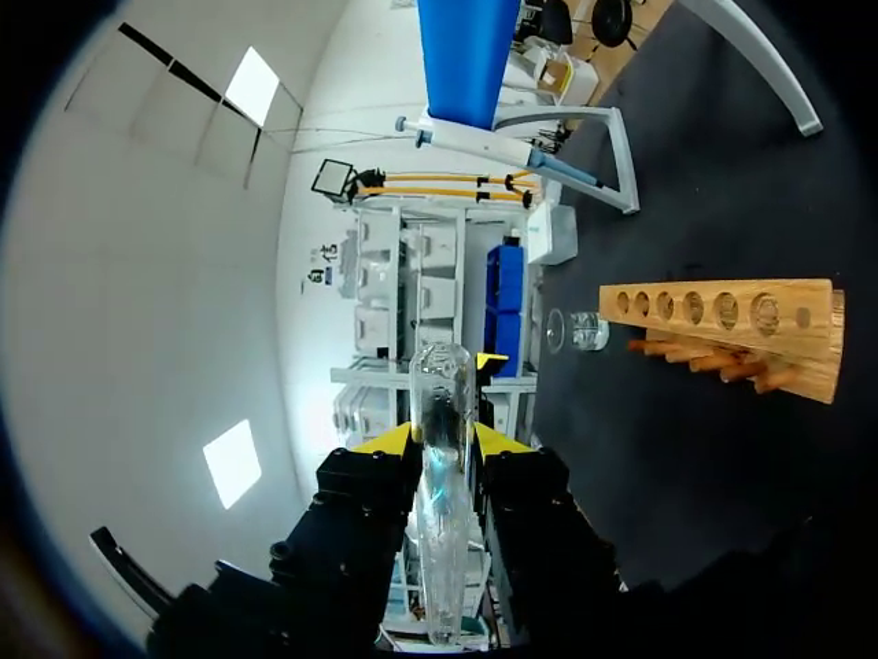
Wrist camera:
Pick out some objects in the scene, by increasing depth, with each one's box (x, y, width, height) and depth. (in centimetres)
1. clear glass beaker: [546, 309, 63, 45], 38.6 cm
2. white storage bin: [527, 200, 51, 65], 49.3 cm
3. blue storage bin: [486, 246, 38, 67], 174.1 cm
4. white storage bin: [413, 225, 44, 44], 174.9 cm
5. white storage bin: [418, 276, 37, 44], 176.7 cm
6. blue storage bin: [484, 308, 37, 70], 177.9 cm
7. white storage bin: [359, 213, 40, 41], 181.0 cm
8. white storage bin: [416, 324, 38, 25], 181.6 cm
9. white storage bin: [355, 305, 35, 52], 185.4 cm
10. white storage bin: [357, 257, 37, 49], 186.8 cm
11. metal shelving rack: [331, 195, 205, 240], 188.1 cm
12. white storage bin: [351, 387, 40, 52], 192.5 cm

